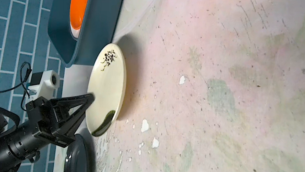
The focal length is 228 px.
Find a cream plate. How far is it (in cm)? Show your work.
Location: (107, 87)
Opposite edges: (98, 135), (114, 44)
Apparent size = sqrt((114 - 98)^2 + (135 - 44)^2) = 92 px
True size ≈ 15.8 cm
Distance = focal length * true size / apparent size = 228 * 15.8 / 92 = 39.2 cm
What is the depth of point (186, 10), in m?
0.311
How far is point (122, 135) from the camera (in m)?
0.393
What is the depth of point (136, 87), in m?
0.380
